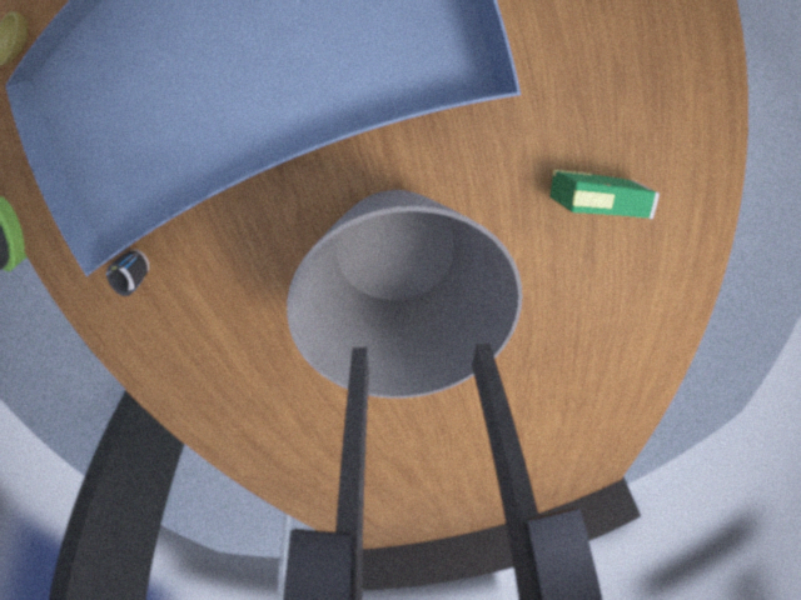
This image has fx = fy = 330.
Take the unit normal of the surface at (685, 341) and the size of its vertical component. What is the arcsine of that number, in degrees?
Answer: 90
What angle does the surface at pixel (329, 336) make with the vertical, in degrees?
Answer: 11
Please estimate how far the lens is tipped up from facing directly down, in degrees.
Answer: 35
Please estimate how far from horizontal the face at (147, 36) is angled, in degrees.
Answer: 0
